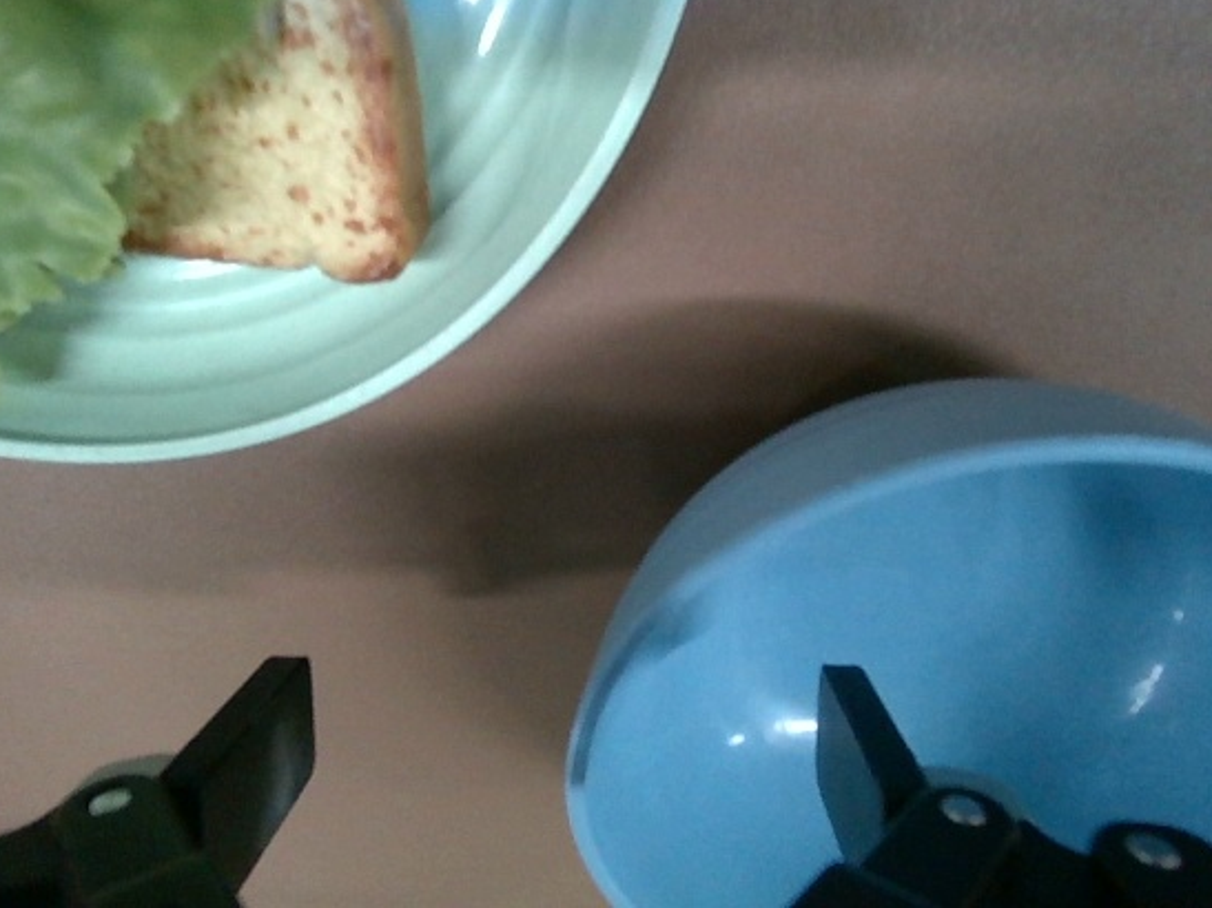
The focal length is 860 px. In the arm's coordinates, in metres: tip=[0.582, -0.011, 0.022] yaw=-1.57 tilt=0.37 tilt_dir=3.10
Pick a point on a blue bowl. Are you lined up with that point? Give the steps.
Blue bowl: pixel (1058, 601)
Going straight down, the gripper lands at: (575, 608)
Gap right in the picture ≈ 0.100 m
Gap up in the picture ≈ 0.009 m
Picture right, in the arm's axes = (cos(yaw), sin(yaw)) = (cos(-1.57), sin(-1.57)) = (0.001, -1.000)
Picture up, in the arm's axes = (-sin(yaw), cos(yaw)) = (1.000, 0.001)
Move = gap right * picture right + gap up * picture up = 0.100 * (0.001, -1.000) + 0.009 * (1.000, 0.001) = (0.009, -0.100) m
New position = tip + move = (0.582, -0.011) + (0.009, -0.100) = (0.591, -0.111) m
Distance to move = sqrt(0.009^2 + (-0.100)^2) = 0.100 m
Lined up (within 0.02 m)? 0.100 >= 0.02, so no
